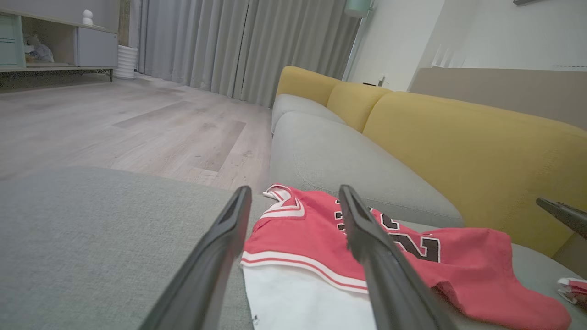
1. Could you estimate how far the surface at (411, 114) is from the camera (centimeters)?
112.4 centimeters
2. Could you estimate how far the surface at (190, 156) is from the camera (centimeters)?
124.5 centimeters
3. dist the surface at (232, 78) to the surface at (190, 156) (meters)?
2.390 meters
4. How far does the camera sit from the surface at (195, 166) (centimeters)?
115.4 centimeters
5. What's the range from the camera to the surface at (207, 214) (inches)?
11.3 inches
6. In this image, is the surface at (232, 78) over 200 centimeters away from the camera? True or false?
True
